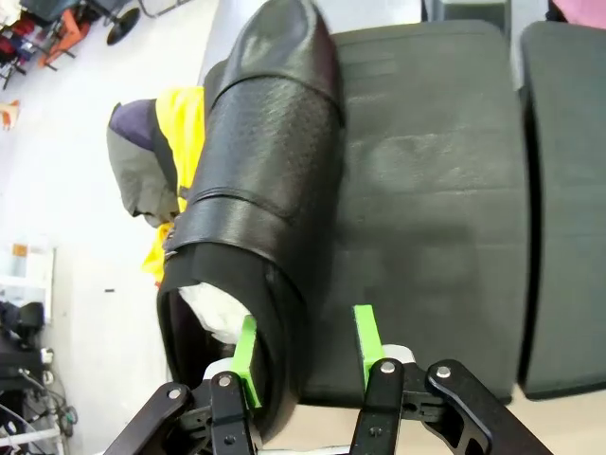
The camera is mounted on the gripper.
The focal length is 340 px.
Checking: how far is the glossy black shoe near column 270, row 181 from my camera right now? Roughly 15.1 centimeters.
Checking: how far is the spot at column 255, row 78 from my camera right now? Roughly 17.4 centimeters.
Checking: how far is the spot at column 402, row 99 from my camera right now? Roughly 19.4 centimeters.
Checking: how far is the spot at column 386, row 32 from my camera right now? Roughly 19.0 centimeters.
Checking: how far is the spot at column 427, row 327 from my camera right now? Roughly 20.5 centimeters.
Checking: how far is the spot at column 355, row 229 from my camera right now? Roughly 21.4 centimeters.
